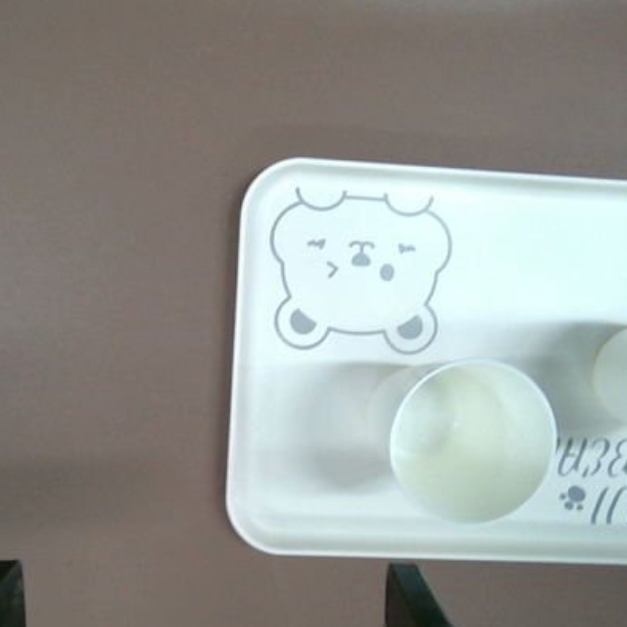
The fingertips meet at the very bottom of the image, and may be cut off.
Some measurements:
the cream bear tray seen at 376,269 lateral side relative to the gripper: right
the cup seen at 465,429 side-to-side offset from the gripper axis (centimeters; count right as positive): 14
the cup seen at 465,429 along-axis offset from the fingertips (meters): 0.19
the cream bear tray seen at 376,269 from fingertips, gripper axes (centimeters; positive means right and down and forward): (9, -10, 20)
